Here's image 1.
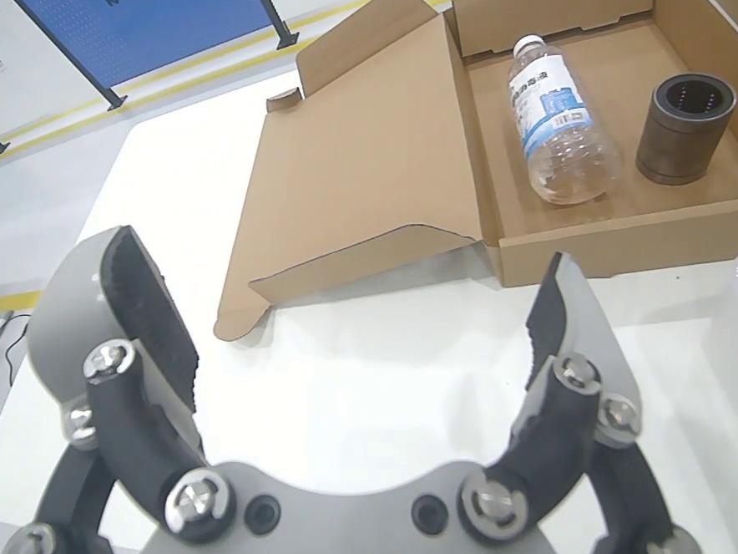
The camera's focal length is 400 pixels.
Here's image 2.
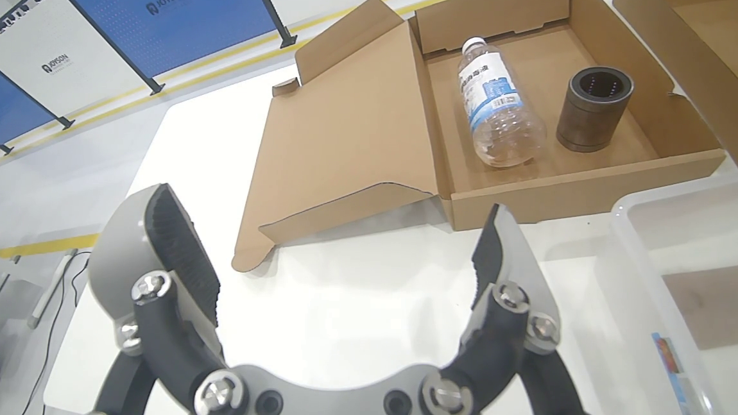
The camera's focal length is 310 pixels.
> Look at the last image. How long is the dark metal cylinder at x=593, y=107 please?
~0.083 m
